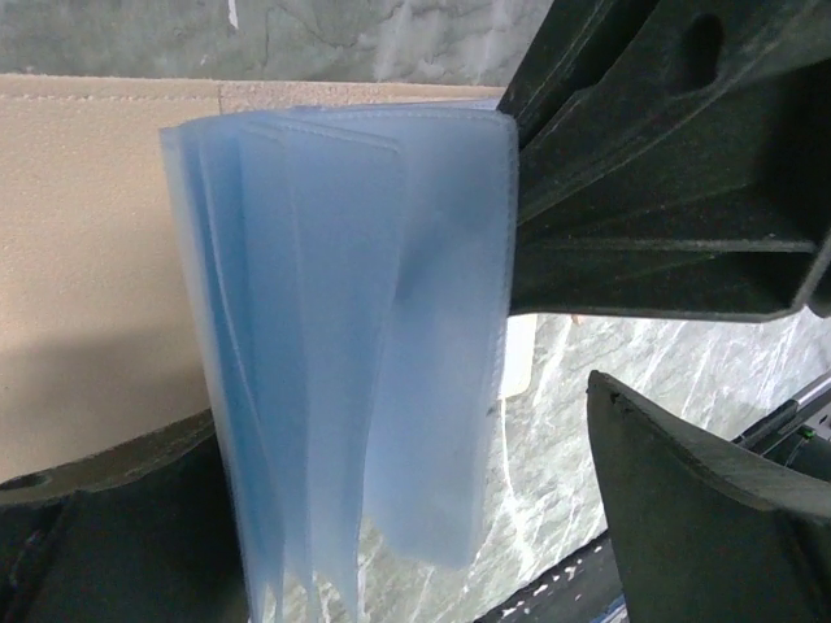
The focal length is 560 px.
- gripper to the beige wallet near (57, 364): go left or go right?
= left
